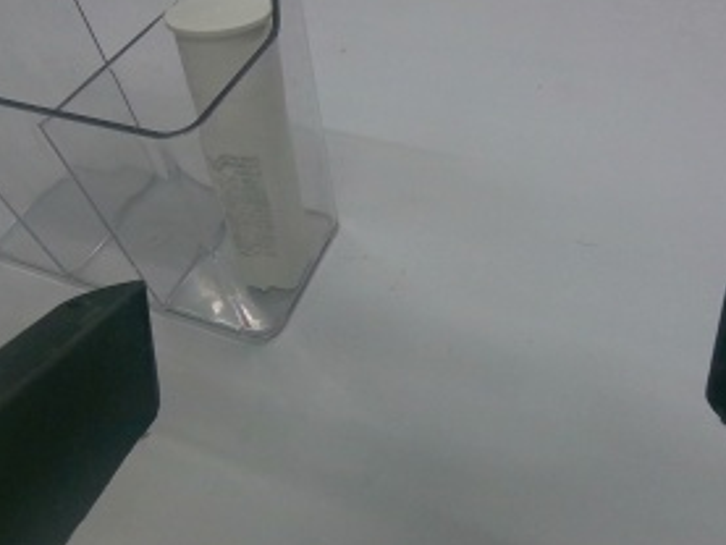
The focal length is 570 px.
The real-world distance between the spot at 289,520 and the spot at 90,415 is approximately 9.5 centimeters.
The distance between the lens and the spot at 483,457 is 15.9 centimeters.
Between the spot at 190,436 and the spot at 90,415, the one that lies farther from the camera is the spot at 190,436.
